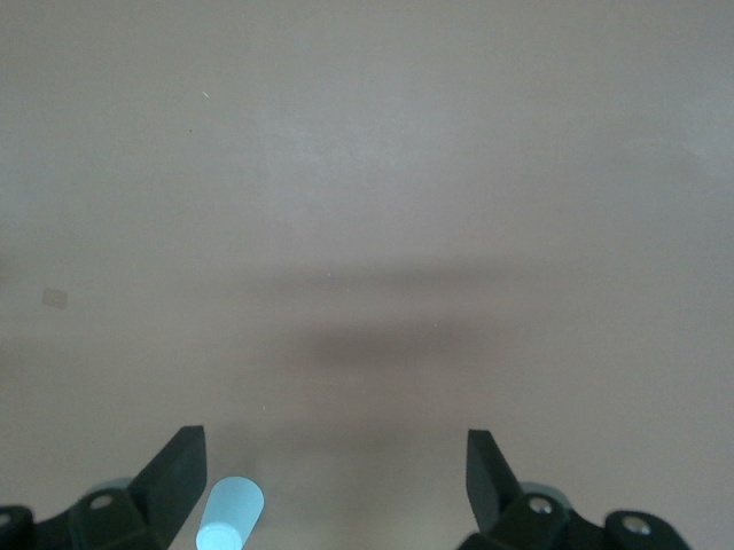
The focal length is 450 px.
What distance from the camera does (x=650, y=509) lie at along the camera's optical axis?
2.079ft

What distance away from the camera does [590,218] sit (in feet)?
1.850

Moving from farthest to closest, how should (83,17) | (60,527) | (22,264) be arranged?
(22,264)
(83,17)
(60,527)

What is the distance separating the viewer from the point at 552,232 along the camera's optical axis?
0.566 metres

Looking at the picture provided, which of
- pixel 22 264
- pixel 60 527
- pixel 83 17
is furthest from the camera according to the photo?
pixel 22 264

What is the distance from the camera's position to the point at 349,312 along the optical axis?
1.894 ft

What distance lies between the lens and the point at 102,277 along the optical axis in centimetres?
56.2

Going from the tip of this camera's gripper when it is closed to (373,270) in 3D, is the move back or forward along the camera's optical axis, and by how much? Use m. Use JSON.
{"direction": "forward", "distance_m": 0.405}

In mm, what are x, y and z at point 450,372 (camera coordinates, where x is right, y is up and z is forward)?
(107, -129, 593)

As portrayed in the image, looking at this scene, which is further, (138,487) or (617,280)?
(617,280)

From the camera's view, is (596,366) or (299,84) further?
(596,366)

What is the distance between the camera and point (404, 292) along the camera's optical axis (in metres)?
0.574

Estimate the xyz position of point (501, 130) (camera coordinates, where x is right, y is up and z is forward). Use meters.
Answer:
(0.162, 0.181, 0.544)

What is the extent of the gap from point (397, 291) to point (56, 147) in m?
0.454

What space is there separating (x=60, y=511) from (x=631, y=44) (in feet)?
3.172

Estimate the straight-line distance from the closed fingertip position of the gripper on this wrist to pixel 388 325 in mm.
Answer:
419

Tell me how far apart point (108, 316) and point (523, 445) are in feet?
1.912

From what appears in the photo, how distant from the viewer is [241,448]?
604 mm

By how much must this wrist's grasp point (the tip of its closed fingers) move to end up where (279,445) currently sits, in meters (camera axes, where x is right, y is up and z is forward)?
(-0.113, -0.171, 0.441)

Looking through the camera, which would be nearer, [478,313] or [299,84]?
[299,84]

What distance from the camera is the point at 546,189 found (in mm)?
557

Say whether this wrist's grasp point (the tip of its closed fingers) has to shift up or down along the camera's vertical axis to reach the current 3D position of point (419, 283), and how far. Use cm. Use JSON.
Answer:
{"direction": "up", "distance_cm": 5.1}

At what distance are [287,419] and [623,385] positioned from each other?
1.511 ft

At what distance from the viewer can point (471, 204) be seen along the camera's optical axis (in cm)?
55.8

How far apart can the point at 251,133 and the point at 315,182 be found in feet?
0.318

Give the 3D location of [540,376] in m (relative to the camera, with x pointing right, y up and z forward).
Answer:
(0.231, -0.135, 0.597)

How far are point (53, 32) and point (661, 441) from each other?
0.940m
